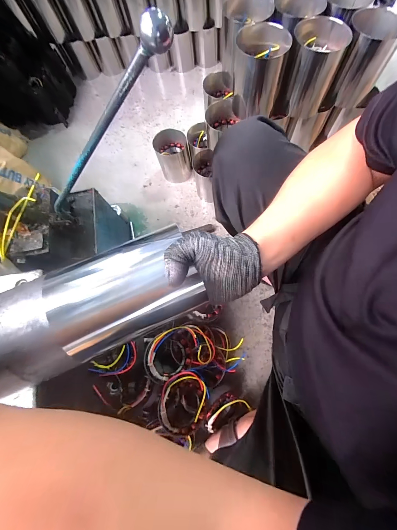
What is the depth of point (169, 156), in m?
0.821
